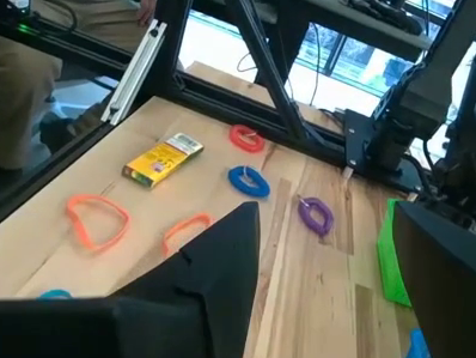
Tell me the sideways distance I'd have to cover to line up with the green basket seen at (x=394, y=291). Answer in a sentence. The side-to-side move that centers the gripper on the green basket seen at (x=394, y=291) is 9 cm right.
Suppose you drive the end effector forward by 10 cm. Would you still come up short of the green basket seen at (x=394, y=291)? yes
